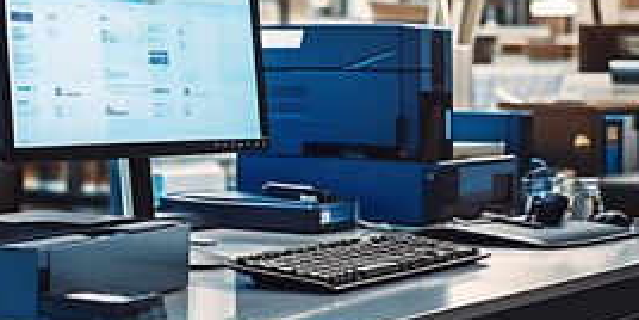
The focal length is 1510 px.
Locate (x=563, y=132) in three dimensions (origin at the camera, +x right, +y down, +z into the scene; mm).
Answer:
(716, -82, 4491)

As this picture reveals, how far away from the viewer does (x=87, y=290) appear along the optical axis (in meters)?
1.79

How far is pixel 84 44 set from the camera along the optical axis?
6.83 ft

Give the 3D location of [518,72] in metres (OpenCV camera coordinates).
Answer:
(0.80, -0.35, 6.15)

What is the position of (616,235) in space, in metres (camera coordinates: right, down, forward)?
(0.53, 0.13, 2.73)

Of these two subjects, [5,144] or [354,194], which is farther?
[354,194]

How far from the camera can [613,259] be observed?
2438 millimetres

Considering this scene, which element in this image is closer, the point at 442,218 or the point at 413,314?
the point at 413,314

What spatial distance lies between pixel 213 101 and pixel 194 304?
55cm

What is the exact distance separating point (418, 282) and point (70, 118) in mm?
528

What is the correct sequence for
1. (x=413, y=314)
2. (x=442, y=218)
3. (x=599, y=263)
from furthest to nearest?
(x=442, y=218), (x=599, y=263), (x=413, y=314)

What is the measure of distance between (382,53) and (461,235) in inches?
17.8

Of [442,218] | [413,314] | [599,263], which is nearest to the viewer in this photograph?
[413,314]

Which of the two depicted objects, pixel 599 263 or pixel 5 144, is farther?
pixel 599 263

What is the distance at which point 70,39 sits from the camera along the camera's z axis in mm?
2056

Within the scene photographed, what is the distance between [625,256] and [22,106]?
104 centimetres

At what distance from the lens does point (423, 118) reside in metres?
2.88

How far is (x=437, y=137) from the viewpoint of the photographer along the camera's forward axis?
2.89 metres

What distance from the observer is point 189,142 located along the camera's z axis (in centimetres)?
229

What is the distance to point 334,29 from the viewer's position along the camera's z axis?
2.95 m

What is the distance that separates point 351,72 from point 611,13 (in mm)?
3583

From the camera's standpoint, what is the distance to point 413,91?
9.44 feet

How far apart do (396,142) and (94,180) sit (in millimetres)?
7803
